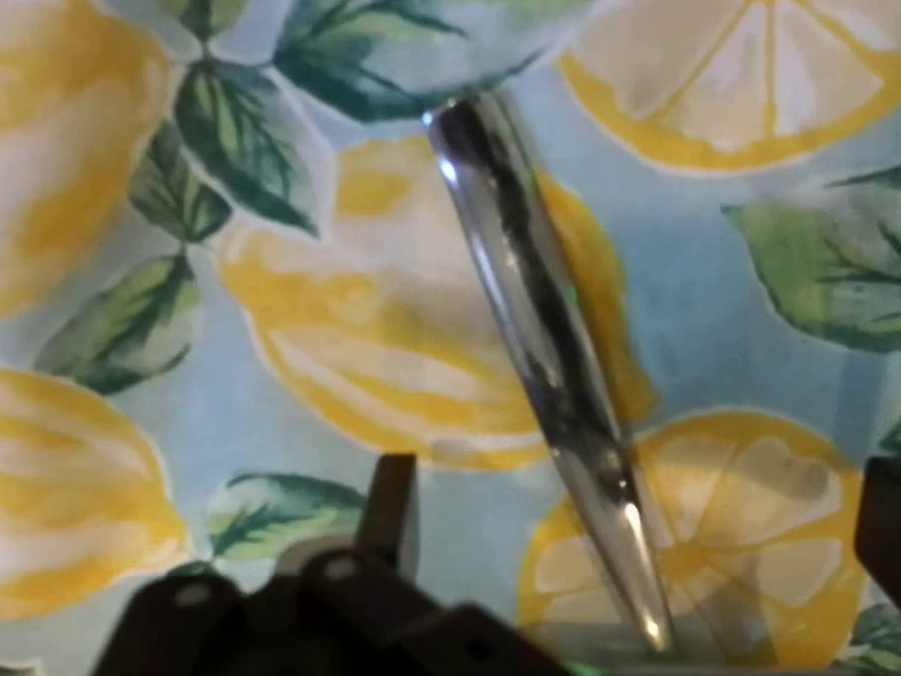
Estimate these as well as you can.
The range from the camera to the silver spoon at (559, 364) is 16.4 cm.
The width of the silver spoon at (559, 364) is 1.6 cm.
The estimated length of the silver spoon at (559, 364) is 12.6 cm.
